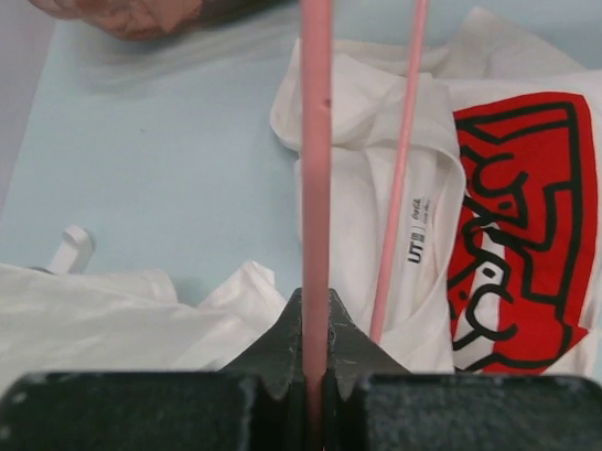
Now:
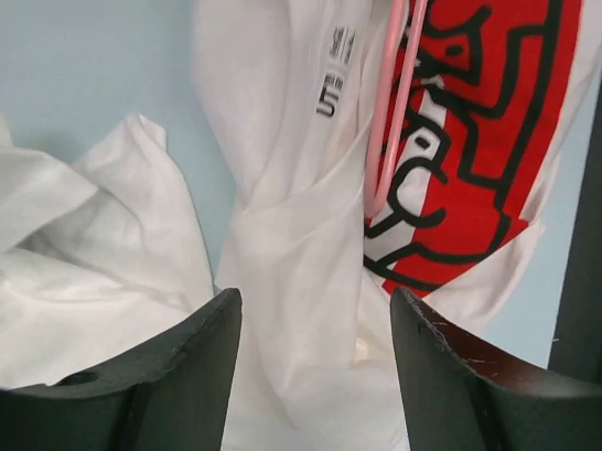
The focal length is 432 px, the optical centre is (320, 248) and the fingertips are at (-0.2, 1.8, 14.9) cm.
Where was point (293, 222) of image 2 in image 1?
[399, 345]
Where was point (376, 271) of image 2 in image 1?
[464, 375]
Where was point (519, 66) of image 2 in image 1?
[557, 212]
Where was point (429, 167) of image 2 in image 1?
[497, 291]
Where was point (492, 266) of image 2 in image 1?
[563, 367]
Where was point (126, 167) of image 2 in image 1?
[245, 302]
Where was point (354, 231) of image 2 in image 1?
[445, 348]
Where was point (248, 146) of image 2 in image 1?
[351, 285]
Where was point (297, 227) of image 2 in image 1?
[402, 349]
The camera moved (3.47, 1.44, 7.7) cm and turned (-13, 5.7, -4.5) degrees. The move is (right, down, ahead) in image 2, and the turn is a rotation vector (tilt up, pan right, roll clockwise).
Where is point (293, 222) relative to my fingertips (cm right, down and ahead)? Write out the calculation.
Same point in image 1: (399, 345)
Lens distortion: small
With the camera's turn undone = (399, 345) rotated by (13, -5.7, 4.5) degrees = (350, 249)
Shift in x = 350 − 293 = 57 px
Pixels from centre = 350 − 320 = 30 px
Depth = (focal length × move right − pixels from centre × move ahead) ÷ shift = (432 × 3.47 − 30 × 7.7) ÷ 57 = (1499.04 − 231) ÷ 57 = 1268.04 ÷ 57 = 22.2 cm
Right of the camera = (x − centre x) × depth ÷ focal length = (293 − 320) × 22.2 ÷ 432 = -1.4 cm
Down from the camera = (y − centre y) × depth ÷ focal length = (222 − 248) × 22.2 ÷ 432 = -1.3 cm
Offset = (right, down, depth) − fingertips = (-1.4, -1.3, 22.2) − (-0.2, 1.8, 14.9) = (-1.2, -3.1, 7.3) cm
If I closed now, would that point be between the fingertips? no
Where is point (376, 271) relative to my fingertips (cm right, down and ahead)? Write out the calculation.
Same point in image 1: (464, 375)
Lens distortion: small
With the camera's turn undone = (464, 375) rotated by (13, -5.7, 4.5) degrees = (407, 280)
Shift in x = 407 − 376 = 31 px
Pixels from centre = 407 − 320 = 87 px
Depth = (focal length × move right − pixels from centre × move ahead) ÷ shift = (432 × 3.47 − 87 × 7.7) ÷ 31 = (1499.04 − 669.9) ÷ 31 = 829.14 ÷ 31 = 26.7 cm
Right of the camera = (x − centre x) × depth ÷ focal length = (376 − 320) × 26.7 ÷ 432 = 3.5 cm
Down from the camera = (y − centre y) × depth ÷ focal length = (271 − 248) × 26.7 ÷ 432 = 1.4 cm
Offset = (right, down, depth) − fingertips = (3.5, 1.4, 26.7) − (-0.2, 1.8, 14.9) = (3.7, -0.4, 11.8) cm
If I closed now, would that point be between the fingertips? no
